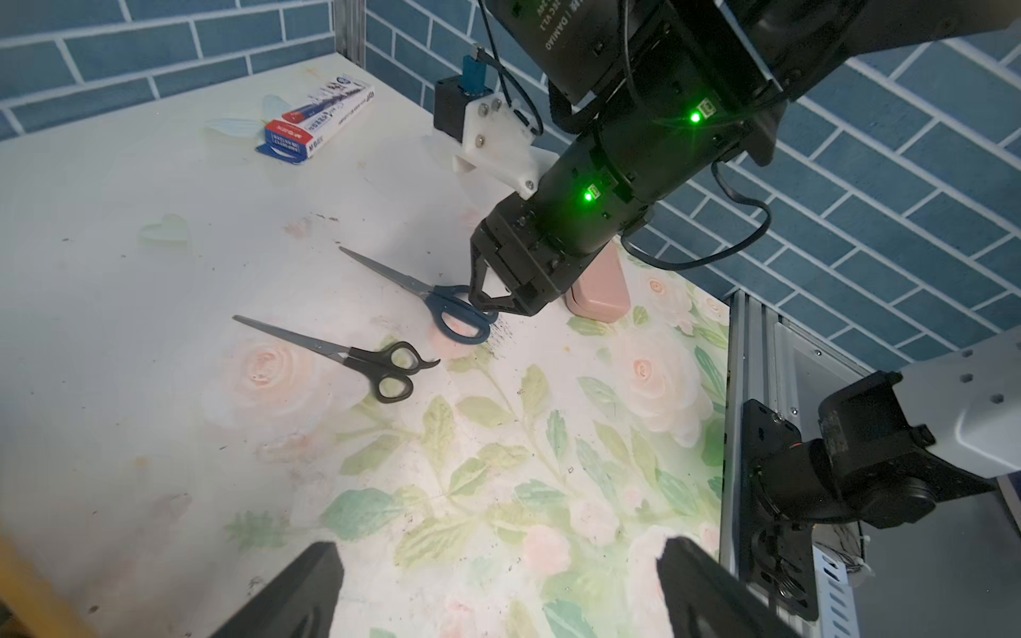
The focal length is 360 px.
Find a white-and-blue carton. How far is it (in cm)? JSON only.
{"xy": [315, 122], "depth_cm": 41.2}
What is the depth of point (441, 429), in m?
0.290
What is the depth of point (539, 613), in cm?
24.7
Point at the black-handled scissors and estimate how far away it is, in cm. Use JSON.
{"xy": [382, 365], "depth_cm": 29.7}
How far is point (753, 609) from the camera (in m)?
0.065
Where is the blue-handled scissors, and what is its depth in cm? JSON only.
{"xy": [448, 315], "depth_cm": 34.8}
